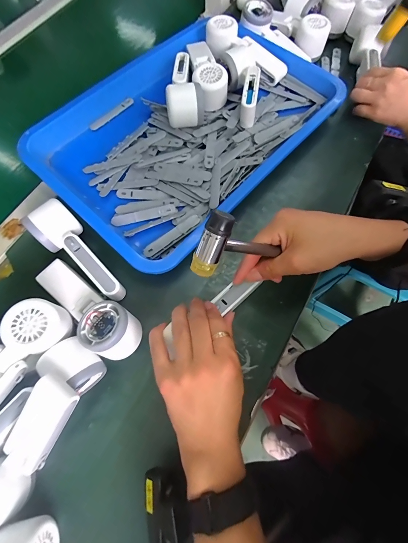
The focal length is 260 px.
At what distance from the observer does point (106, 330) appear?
29.0 centimetres

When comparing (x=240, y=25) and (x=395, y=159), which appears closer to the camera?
(x=395, y=159)

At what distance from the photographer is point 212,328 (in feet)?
0.847

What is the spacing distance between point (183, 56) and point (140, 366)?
526 mm

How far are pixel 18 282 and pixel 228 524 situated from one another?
0.381 metres

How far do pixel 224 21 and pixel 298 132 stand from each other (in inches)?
10.50

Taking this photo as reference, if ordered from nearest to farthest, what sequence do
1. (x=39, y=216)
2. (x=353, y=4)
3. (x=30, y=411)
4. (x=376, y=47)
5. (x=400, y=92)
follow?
1. (x=30, y=411)
2. (x=39, y=216)
3. (x=400, y=92)
4. (x=376, y=47)
5. (x=353, y=4)

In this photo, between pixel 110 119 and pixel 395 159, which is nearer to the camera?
pixel 395 159

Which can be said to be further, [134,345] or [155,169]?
[155,169]

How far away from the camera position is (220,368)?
23.5 cm

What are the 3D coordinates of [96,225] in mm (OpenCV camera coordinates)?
(-145, -62, 353)

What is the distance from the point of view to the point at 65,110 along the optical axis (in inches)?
16.85

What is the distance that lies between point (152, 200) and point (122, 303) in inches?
6.44

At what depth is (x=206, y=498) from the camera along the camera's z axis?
0.221 metres

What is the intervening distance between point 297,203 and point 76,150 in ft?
1.248

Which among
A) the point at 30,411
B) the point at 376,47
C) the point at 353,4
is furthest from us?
the point at 353,4

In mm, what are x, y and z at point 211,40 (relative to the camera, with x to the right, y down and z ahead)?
(13, -425, 481)

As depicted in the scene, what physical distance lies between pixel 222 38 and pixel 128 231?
1.305 feet

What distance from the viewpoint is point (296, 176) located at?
43.7cm

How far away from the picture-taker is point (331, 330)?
1054mm

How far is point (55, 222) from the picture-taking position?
0.344 metres

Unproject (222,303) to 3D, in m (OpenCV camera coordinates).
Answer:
(0.022, 0.038, 0.309)

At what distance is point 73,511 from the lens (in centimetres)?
29.1
